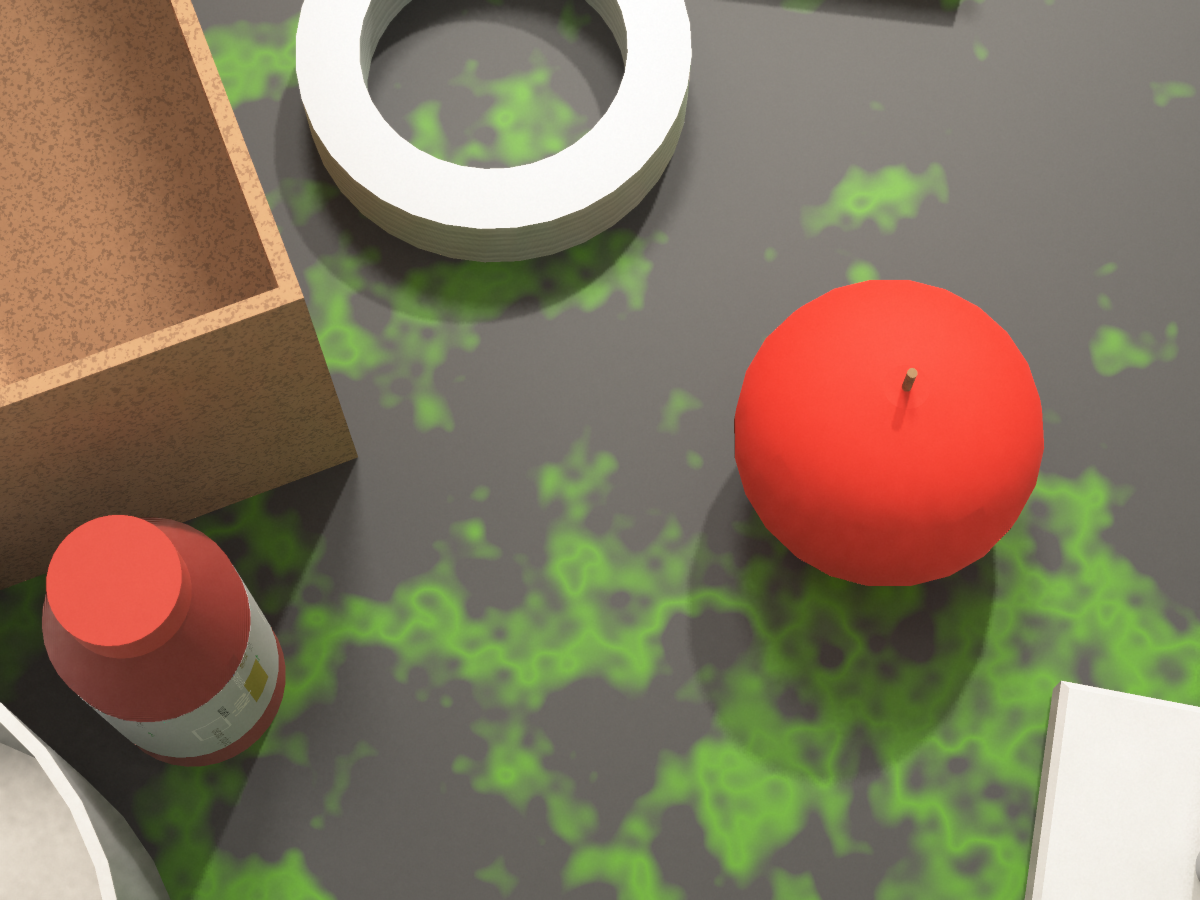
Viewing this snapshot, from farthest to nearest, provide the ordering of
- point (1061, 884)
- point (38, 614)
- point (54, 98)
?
1. point (54, 98)
2. point (38, 614)
3. point (1061, 884)

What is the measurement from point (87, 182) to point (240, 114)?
48 millimetres

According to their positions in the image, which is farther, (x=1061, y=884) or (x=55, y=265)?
(x=55, y=265)

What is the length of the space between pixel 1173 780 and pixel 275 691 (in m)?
0.23

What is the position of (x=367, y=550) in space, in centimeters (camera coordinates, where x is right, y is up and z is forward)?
(-6.4, -2.7, 60.2)

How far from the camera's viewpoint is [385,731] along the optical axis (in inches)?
23.10

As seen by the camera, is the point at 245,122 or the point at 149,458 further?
the point at 245,122

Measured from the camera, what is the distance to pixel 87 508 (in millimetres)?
566

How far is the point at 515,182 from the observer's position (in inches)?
23.98

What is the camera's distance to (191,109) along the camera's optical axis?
63.9 cm

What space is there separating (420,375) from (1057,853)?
0.707ft

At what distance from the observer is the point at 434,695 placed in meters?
0.59

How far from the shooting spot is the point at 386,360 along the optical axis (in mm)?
619

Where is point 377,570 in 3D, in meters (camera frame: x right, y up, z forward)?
(-0.061, -0.033, 0.600)

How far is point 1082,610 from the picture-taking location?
597mm

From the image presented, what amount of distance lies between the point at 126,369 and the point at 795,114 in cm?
23.4

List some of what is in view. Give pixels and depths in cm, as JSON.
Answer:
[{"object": "bottle", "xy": [162, 638], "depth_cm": 49.4}]

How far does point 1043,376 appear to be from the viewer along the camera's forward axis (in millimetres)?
618
